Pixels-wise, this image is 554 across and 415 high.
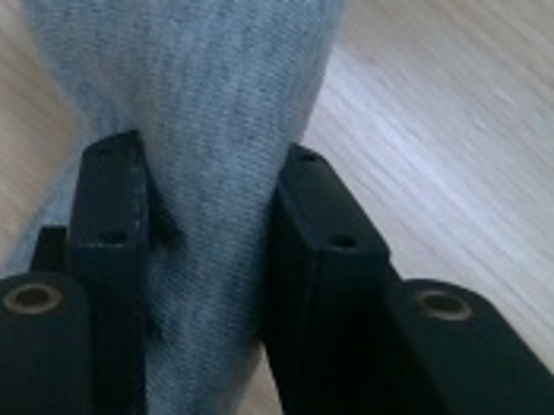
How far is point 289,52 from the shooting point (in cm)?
8.0

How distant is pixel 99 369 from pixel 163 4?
0.041 metres

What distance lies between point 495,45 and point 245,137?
0.289 feet

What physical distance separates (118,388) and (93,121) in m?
0.038

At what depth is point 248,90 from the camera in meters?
0.079

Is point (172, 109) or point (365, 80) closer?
point (172, 109)

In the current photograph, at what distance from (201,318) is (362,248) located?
0.024 m

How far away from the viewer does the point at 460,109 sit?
0.484ft

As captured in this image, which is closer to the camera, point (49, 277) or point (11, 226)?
point (49, 277)

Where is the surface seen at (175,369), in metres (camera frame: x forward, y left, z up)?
(0.087, 0.013, -0.020)

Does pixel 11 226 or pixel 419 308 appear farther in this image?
pixel 11 226

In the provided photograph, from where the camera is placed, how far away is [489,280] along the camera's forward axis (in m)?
0.148

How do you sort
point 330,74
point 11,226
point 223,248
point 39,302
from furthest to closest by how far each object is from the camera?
point 330,74 → point 11,226 → point 223,248 → point 39,302

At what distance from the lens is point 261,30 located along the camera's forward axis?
0.077m

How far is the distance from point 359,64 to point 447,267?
0.143 feet

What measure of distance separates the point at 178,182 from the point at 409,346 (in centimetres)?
3.3

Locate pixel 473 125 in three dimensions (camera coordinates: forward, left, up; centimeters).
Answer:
(14.8, -3.8, 1.7)

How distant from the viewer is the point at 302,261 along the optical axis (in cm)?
7.6

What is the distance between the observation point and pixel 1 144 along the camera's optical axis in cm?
11.9

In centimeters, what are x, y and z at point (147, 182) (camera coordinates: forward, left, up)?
(8.7, 1.7, 0.3)

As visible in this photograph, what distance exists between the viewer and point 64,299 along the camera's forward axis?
0.065m

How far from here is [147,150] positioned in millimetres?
87

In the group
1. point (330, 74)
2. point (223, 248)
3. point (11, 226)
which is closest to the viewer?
point (223, 248)
